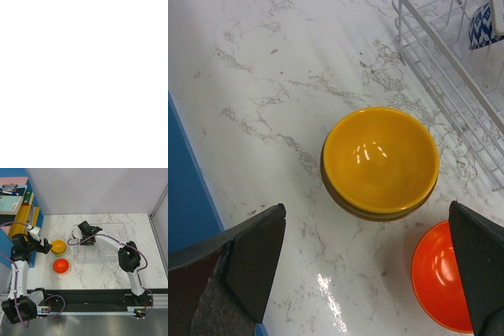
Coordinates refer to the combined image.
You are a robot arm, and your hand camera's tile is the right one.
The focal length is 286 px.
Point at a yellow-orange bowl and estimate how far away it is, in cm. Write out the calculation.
Position in the image: (380, 160)
Endpoints: (338, 122), (421, 205)
Span in the image = sqrt((421 - 338)**2 + (205 - 122)**2) = 117 px
Physical span ~ 11.4 cm
Distance = focal length * physical span / span in the image = 286 * 11.4 / 117 = 27.9 cm
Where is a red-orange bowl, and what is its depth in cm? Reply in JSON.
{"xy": [441, 286], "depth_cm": 31.1}
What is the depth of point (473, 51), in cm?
42.8
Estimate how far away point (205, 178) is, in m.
0.358
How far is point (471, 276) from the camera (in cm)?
11.7
